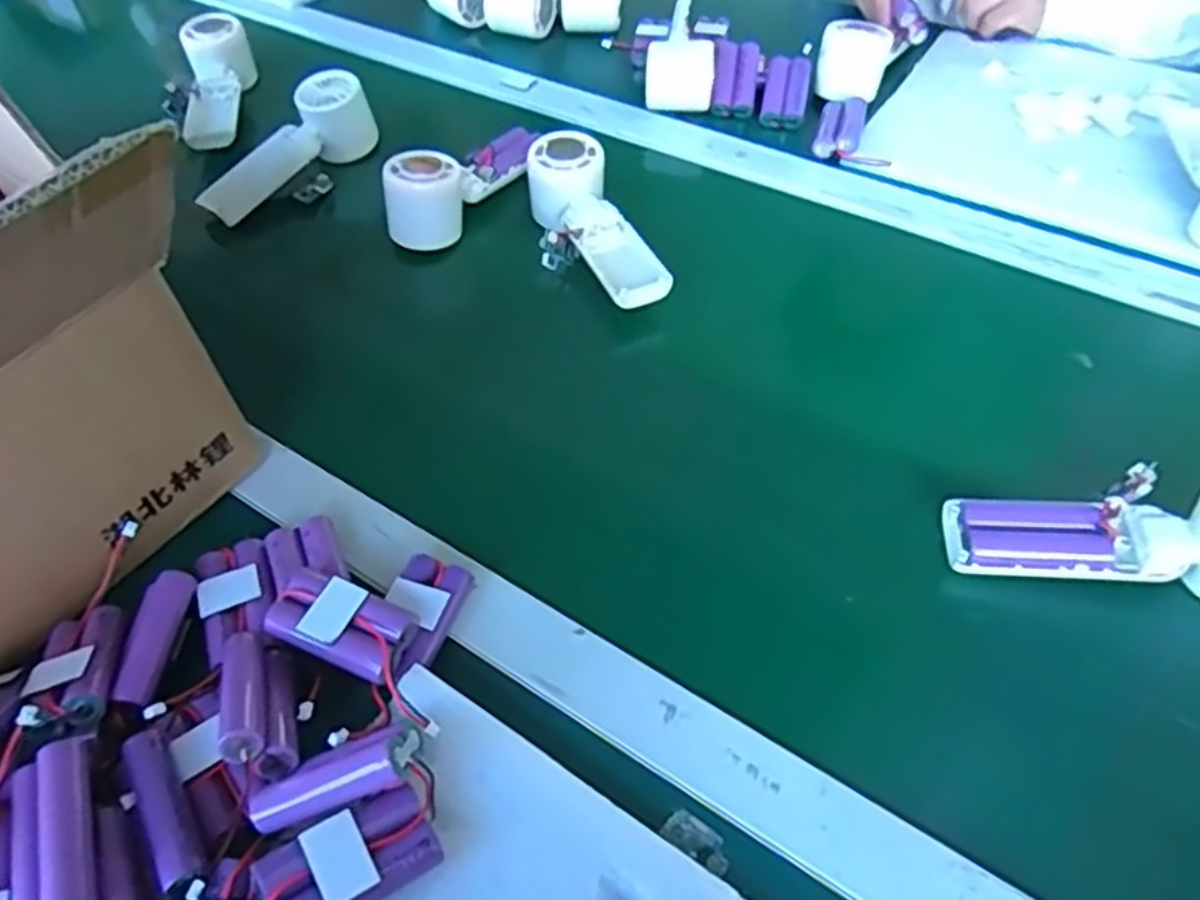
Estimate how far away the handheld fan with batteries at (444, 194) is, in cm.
64.8
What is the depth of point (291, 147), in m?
0.653
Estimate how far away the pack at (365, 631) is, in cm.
40.0
